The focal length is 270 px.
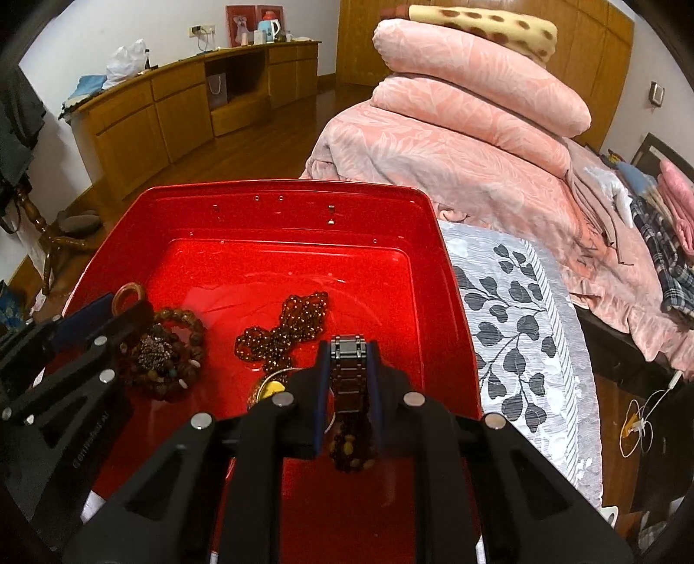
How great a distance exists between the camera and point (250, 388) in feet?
0.518

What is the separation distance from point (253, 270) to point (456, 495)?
0.214 meters

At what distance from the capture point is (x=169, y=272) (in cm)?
21.0

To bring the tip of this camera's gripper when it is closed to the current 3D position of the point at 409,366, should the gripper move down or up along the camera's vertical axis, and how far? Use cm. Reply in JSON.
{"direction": "down", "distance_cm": 2.0}

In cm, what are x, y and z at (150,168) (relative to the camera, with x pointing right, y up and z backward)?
(-109.7, 64.6, -107.3)

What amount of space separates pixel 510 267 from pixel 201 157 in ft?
5.489

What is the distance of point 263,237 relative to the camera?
23.2cm

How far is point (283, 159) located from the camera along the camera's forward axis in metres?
1.319

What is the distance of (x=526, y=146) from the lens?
1.791ft

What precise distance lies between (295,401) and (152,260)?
219 mm

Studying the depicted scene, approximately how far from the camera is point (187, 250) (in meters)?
0.227

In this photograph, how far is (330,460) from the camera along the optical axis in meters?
0.134

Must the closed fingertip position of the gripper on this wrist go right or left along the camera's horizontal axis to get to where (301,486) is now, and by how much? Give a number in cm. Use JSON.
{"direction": "left", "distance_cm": 2.9}

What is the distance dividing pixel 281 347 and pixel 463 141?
697 mm

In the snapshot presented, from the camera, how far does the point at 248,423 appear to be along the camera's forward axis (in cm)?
6.5

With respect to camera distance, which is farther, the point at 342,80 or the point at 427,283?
the point at 342,80

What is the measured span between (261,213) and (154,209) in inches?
4.29

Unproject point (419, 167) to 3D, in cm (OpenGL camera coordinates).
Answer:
(15.8, 25.9, -53.6)

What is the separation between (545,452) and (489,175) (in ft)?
1.847

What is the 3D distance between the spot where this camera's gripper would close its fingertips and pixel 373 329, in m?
0.066

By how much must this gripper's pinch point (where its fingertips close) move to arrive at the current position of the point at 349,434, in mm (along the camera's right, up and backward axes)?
(0, -47, -4)

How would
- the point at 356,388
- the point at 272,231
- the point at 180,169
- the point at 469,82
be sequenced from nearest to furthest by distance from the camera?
the point at 356,388 < the point at 272,231 < the point at 469,82 < the point at 180,169

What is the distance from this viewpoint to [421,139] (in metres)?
0.571

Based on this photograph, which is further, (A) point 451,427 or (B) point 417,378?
(B) point 417,378

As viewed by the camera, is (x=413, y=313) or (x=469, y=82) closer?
(x=413, y=313)

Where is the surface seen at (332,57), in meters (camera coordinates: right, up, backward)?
(-0.209, 3.078, -2.622)

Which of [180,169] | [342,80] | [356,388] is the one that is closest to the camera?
[356,388]
